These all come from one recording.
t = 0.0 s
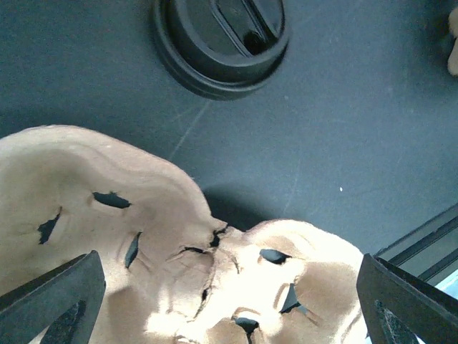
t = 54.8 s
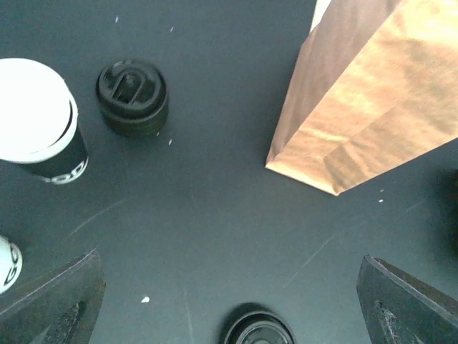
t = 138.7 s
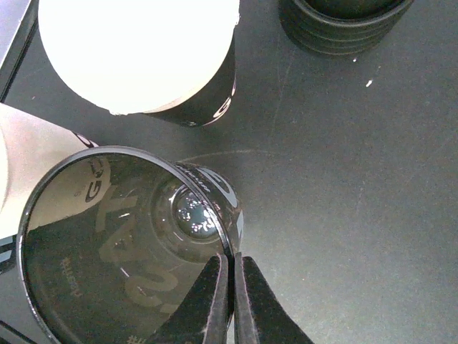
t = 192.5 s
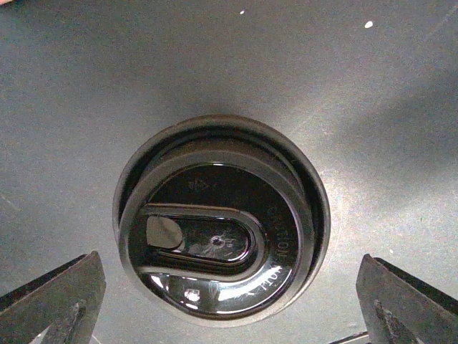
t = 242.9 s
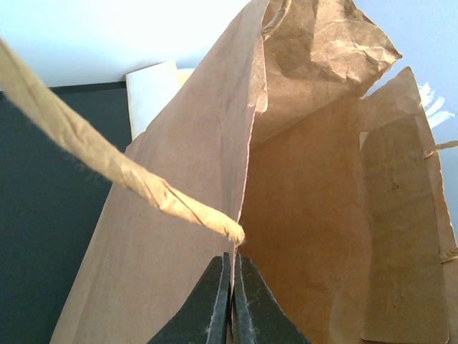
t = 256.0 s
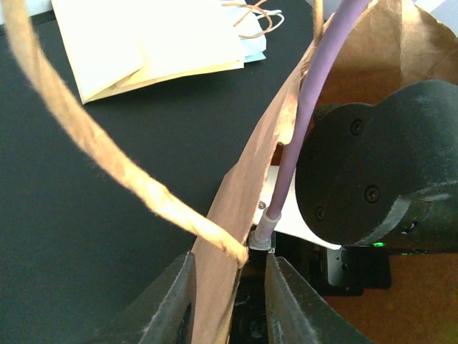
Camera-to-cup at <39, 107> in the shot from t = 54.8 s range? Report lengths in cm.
23.7
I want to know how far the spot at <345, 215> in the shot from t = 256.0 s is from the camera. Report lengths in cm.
10.8
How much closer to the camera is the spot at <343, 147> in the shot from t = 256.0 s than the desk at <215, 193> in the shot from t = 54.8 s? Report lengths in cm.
26.7
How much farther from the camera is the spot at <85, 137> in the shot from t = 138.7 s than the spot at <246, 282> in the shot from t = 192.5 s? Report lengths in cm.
11.0
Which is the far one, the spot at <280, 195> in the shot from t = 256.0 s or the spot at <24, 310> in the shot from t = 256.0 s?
spot at <24, 310> in the shot from t = 256.0 s
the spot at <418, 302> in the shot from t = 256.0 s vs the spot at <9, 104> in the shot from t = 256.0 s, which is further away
spot at <9, 104> in the shot from t = 256.0 s
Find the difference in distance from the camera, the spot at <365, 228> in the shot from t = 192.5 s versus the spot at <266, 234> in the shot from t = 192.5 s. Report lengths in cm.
11.3
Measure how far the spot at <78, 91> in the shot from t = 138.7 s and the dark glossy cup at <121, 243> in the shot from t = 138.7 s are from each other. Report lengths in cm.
8.1
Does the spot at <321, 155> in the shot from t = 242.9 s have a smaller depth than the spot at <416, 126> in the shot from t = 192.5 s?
no
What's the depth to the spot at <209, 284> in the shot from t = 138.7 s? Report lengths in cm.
6.9
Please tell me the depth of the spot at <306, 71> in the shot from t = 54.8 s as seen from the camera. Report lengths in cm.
36.6
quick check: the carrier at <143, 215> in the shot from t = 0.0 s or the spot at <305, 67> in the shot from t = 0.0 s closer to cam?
carrier at <143, 215> in the shot from t = 0.0 s
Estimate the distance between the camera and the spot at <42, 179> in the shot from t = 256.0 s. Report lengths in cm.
35.3
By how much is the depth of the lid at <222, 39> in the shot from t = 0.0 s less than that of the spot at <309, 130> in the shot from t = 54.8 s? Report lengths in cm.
15.0
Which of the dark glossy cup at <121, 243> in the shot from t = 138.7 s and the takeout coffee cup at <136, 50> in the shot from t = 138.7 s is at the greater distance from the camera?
dark glossy cup
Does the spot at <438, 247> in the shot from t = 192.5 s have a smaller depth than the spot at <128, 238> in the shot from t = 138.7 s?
no
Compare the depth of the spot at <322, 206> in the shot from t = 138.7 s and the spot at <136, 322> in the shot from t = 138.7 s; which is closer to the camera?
spot at <136, 322> in the shot from t = 138.7 s
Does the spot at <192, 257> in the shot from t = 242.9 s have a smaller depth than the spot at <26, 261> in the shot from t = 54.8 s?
yes
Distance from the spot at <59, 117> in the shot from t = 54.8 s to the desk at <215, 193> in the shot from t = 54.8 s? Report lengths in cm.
20.3
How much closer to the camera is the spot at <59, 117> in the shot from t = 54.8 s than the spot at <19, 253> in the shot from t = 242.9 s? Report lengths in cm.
8.4
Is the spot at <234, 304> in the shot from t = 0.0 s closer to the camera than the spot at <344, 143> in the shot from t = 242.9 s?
yes
